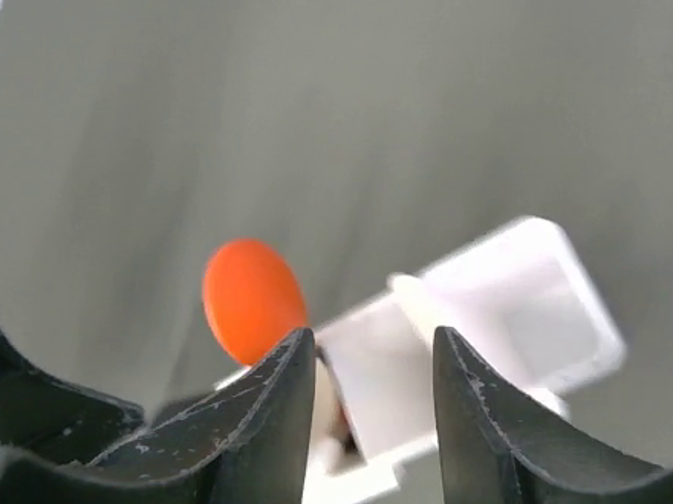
### Estimate how far from the lens the spot at pixel [520, 206] is.
a: 29.7 cm
b: 15.2 cm
a

### Estimate how far from the lens the spot at pixel [511, 500] is.
a: 4.1 cm
b: 6.0 cm
b

### Estimate how far from the lens the spot at pixel [640, 135] is.
a: 27.2 cm
b: 9.4 cm
c: 19.1 cm
d: 13.4 cm
a

